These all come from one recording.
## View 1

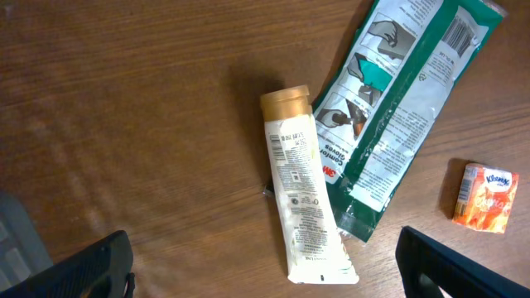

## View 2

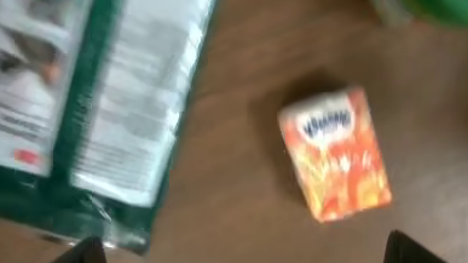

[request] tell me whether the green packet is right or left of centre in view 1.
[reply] right
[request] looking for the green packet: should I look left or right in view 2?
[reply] left
